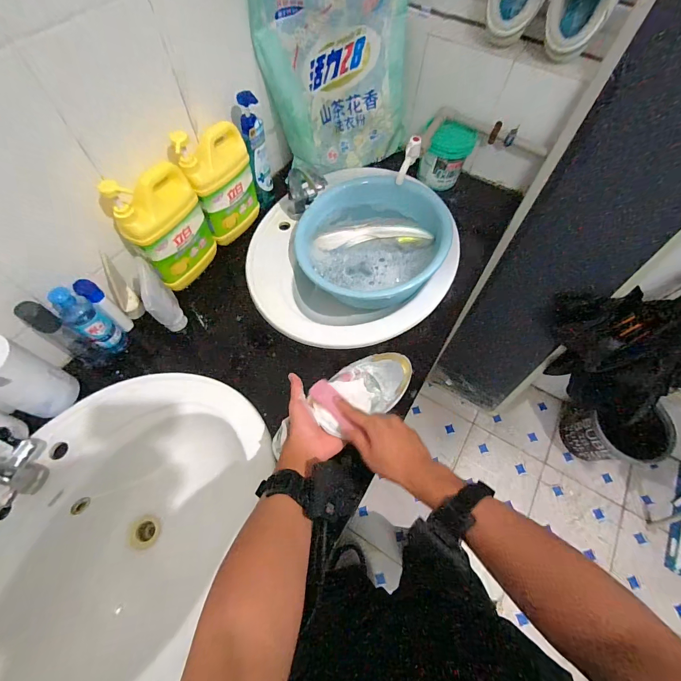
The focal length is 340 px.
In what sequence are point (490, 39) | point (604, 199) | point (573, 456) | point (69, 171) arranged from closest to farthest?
1. point (69, 171)
2. point (490, 39)
3. point (604, 199)
4. point (573, 456)

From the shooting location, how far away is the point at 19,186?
469mm

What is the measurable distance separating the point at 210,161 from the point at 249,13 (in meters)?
0.270

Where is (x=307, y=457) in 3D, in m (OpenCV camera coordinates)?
(-0.046, 0.161, 0.470)

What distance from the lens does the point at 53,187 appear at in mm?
499

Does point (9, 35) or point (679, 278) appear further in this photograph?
point (679, 278)

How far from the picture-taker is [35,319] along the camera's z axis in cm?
51.6

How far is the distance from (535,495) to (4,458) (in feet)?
4.939

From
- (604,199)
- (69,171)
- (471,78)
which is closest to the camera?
(69,171)

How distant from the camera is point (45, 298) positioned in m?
0.551

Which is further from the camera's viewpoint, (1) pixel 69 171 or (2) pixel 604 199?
(2) pixel 604 199

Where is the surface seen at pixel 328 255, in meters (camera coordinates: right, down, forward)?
(-0.027, -0.187, 0.750)

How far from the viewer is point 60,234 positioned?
53.6cm

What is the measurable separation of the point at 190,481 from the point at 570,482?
1.324 metres

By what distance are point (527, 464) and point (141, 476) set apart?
129.7 centimetres

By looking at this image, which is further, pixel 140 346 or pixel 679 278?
pixel 679 278

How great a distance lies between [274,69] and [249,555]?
0.846m

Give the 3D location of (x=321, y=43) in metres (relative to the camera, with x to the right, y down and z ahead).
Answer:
(-0.038, -0.607, 0.698)

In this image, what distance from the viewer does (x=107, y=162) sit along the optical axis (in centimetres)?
53.4

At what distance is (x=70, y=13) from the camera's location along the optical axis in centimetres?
41.4

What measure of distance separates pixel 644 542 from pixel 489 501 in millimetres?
1315

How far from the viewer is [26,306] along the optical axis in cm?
50.6

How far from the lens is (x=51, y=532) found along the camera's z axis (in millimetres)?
535
